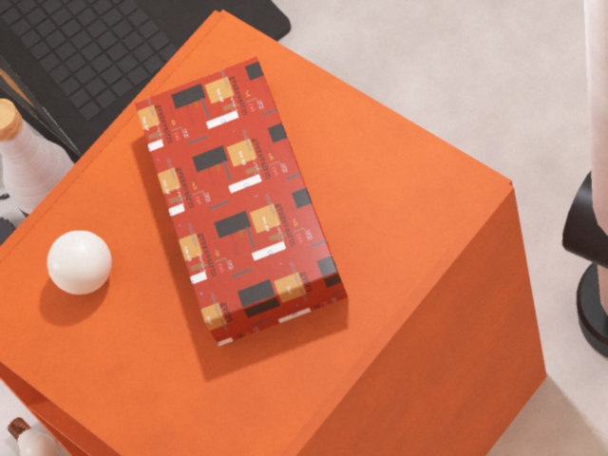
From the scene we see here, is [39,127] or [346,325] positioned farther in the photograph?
[39,127]

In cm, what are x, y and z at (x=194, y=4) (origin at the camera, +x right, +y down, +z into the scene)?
(-10.7, -21.9, 161.2)

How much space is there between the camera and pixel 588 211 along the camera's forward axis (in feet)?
4.015

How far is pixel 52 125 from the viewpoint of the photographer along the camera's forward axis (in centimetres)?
151.9

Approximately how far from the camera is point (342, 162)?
112.7cm

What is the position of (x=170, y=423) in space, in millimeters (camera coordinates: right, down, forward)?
(-86, 126, 1061)

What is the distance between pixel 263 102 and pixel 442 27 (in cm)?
47.9

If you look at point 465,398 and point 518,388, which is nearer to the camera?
point 465,398

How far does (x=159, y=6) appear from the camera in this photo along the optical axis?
1619 mm

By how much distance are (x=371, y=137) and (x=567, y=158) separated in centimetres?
38.2

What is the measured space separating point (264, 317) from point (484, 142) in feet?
1.586

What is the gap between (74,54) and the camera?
63.46 inches

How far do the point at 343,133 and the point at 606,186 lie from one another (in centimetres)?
19.0

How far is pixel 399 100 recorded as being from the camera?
1528mm

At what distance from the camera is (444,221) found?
1090 millimetres

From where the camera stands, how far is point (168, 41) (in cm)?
159.6
